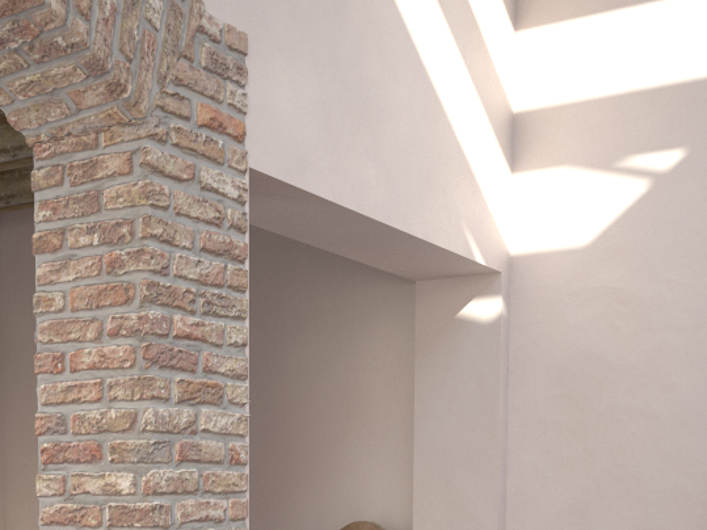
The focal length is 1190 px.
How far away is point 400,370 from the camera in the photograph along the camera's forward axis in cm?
525

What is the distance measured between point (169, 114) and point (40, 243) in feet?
1.55

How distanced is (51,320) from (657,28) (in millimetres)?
2811

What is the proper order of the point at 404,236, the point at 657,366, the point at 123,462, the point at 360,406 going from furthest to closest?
1. the point at 360,406
2. the point at 657,366
3. the point at 404,236
4. the point at 123,462

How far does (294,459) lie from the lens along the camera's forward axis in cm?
544

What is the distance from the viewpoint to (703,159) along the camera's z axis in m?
4.77

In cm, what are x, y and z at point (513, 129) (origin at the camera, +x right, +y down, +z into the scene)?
(64, -52, 518)

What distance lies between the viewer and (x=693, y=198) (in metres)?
4.76

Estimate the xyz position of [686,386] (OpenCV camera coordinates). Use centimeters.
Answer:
(126, 46, 463)

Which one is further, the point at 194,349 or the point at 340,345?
the point at 340,345

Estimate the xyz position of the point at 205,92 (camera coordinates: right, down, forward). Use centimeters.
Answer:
(-39, -43, 330)

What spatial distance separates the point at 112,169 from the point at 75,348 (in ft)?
1.47

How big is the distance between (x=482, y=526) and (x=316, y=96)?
194 centimetres

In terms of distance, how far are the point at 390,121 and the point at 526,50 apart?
119cm

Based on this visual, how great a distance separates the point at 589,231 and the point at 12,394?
10.5ft

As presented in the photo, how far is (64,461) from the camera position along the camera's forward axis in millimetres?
3068

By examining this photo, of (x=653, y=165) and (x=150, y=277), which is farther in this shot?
(x=653, y=165)

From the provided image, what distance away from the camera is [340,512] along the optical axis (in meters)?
5.28

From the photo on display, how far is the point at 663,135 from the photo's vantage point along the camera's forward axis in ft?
16.0

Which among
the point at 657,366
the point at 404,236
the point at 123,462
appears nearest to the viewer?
the point at 123,462

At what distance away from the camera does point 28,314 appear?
6402 mm

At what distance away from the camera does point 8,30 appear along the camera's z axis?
2.92 m

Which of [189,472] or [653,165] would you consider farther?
[653,165]
